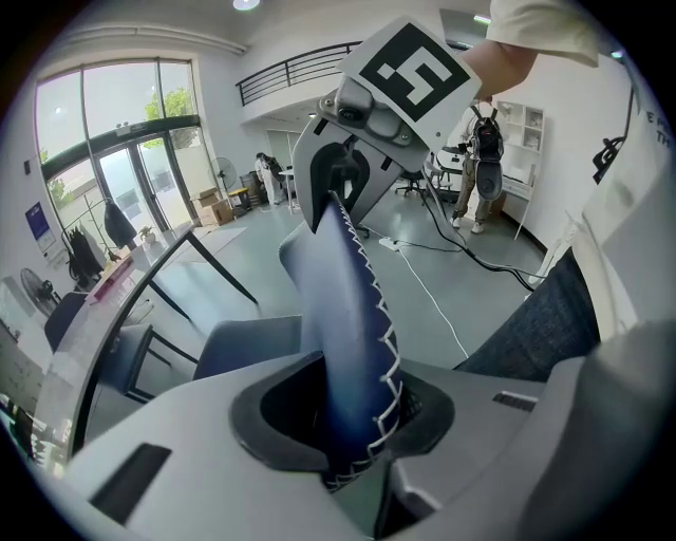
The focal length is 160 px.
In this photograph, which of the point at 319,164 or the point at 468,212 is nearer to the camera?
the point at 319,164

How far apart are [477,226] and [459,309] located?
149.3cm

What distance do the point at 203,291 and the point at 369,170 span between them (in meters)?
1.92

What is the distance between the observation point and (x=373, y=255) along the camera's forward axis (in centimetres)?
152.6

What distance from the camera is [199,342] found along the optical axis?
93.1cm

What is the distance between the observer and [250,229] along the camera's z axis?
246.3cm

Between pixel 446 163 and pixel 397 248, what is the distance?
7.996 feet

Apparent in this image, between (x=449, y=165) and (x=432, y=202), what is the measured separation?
0.79m

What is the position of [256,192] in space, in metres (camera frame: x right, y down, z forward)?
(-2.181, -2.179, 3.740)

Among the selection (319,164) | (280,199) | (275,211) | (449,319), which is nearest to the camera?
(319,164)

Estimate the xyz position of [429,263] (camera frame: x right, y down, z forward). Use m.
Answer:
(0.845, -0.095, 1.350)

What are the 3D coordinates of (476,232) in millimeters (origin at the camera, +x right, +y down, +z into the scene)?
(1853, -546, 1692)

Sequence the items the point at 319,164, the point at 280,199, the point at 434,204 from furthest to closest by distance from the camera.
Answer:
the point at 280,199 → the point at 434,204 → the point at 319,164

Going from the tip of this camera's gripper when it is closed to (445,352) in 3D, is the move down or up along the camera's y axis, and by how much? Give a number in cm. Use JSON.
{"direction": "down", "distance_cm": 40.3}

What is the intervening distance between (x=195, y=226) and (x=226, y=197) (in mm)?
1055

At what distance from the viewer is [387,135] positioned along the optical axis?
0.10 meters

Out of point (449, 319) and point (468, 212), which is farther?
point (468, 212)

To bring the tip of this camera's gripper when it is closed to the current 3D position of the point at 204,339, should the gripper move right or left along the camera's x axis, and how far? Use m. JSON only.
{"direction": "left", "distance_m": 1.020}

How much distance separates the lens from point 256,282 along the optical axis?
139.4 cm

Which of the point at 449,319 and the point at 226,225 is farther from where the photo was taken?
the point at 226,225

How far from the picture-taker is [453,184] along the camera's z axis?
7.649 feet

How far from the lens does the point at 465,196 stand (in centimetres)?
168.4

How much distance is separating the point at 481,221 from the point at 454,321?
1648 millimetres

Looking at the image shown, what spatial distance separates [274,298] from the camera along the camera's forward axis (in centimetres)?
122.6

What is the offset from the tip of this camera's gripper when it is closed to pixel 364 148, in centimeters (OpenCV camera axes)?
(1.6, -16.5, 0.9)

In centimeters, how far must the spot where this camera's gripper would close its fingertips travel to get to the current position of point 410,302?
108.7

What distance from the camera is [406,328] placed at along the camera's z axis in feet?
3.04
